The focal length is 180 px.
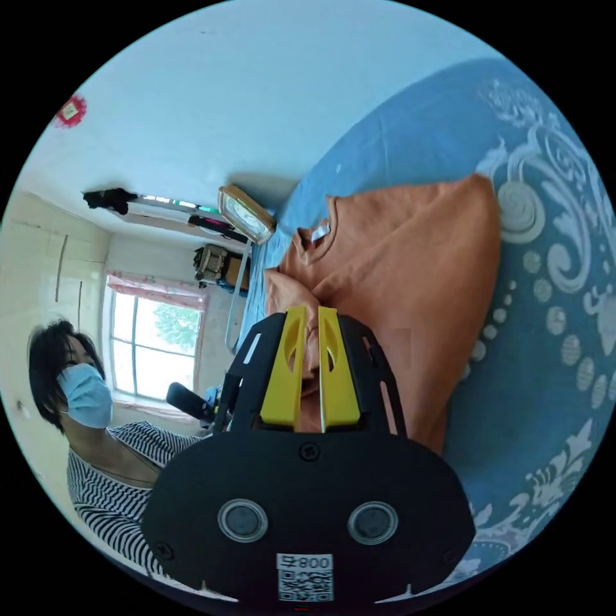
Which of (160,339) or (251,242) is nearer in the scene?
(251,242)

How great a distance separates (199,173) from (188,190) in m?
0.343

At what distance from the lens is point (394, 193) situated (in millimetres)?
215

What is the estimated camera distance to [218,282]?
294.7cm

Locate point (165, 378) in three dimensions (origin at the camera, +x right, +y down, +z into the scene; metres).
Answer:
(-3.641, 1.666, 3.479)

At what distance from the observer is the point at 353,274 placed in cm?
28.1

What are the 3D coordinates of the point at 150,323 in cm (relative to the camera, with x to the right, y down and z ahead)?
(-379.0, 26.5, 325.7)

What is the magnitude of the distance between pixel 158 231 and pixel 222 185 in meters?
2.487

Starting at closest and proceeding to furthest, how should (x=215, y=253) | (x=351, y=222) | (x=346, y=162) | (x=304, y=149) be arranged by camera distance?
(x=351, y=222) < (x=346, y=162) < (x=304, y=149) < (x=215, y=253)

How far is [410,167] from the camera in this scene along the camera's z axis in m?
0.213

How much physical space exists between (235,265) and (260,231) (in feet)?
6.908

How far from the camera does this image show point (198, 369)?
369.6 cm

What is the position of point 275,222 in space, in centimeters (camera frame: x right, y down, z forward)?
(-22.1, -56.5, 103.9)

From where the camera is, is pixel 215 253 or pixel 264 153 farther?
pixel 215 253

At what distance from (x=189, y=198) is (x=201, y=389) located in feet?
13.649

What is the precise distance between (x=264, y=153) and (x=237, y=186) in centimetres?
40.0

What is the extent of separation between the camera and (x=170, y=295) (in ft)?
10.608

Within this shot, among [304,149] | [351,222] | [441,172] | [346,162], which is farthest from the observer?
[304,149]

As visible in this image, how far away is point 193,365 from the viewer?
12.197ft

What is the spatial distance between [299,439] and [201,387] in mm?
4939

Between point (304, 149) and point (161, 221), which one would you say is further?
point (161, 221)

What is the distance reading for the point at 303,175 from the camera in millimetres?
721

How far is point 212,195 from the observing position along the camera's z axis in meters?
1.041
